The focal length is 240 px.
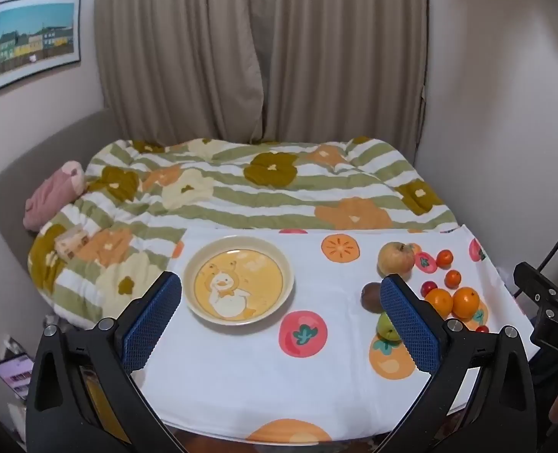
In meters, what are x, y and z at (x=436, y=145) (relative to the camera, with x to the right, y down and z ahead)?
(0.935, -0.461, 1.106)

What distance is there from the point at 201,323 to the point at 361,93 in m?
1.40

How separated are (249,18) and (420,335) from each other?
1.36 meters

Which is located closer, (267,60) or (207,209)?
(207,209)

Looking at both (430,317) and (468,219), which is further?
(468,219)

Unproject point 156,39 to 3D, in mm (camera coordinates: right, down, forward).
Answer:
(-744, -1099, 928)

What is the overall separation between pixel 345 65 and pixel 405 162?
2.181 ft

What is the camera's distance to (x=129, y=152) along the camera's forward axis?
44.44 inches

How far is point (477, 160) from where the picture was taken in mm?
775

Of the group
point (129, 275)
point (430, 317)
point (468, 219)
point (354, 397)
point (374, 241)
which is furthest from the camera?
point (468, 219)

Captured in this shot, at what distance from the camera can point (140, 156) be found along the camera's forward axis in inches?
46.12

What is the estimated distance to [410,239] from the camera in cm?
49.0

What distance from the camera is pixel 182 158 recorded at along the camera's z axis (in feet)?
4.14

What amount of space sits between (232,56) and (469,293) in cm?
134.8

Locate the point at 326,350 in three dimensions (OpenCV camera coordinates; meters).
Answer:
(0.070, 0.189, 0.315)

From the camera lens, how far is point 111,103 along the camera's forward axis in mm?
1162

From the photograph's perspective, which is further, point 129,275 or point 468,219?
point 468,219

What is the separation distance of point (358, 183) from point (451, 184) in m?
0.61

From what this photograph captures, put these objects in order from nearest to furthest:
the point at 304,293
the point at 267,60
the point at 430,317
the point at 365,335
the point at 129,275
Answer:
the point at 430,317 → the point at 365,335 → the point at 304,293 → the point at 129,275 → the point at 267,60

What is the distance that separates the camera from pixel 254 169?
1.09 metres

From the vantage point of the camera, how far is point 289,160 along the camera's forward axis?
1.06 m

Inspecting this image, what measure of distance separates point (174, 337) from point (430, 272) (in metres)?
0.50

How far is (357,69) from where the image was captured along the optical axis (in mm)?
1092
